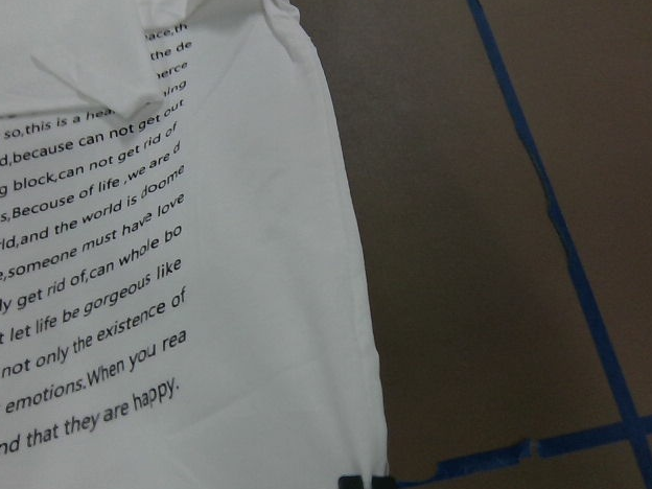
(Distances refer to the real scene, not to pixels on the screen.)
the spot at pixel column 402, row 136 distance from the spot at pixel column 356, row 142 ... 3.6 cm
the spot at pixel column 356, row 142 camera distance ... 37.5 cm
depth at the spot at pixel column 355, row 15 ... 41.6 cm
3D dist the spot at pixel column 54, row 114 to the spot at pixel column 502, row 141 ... 32.3 cm
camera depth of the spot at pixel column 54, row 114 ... 32.8 cm
